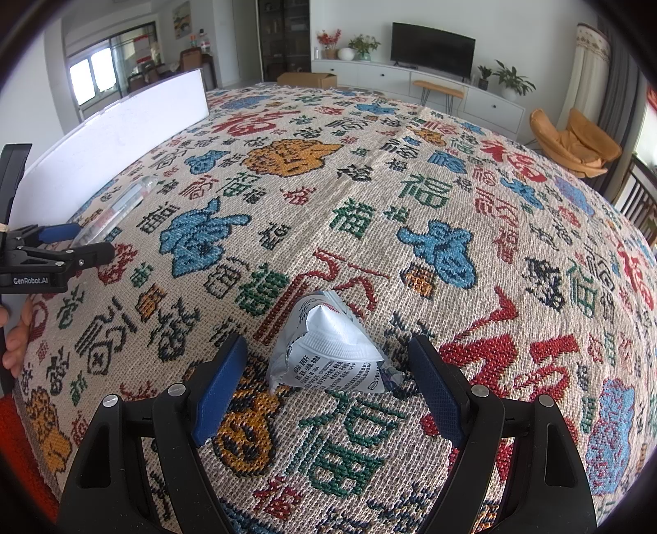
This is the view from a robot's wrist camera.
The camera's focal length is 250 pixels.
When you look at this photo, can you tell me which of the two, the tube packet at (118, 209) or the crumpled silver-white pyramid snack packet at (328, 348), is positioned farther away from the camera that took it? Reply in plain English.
That would be the tube packet.
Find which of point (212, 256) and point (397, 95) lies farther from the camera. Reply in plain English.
Point (397, 95).
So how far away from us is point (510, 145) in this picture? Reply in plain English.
Point (510, 145) sits about 314 mm away.
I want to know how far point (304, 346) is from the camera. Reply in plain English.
Somewhere near 82 mm.
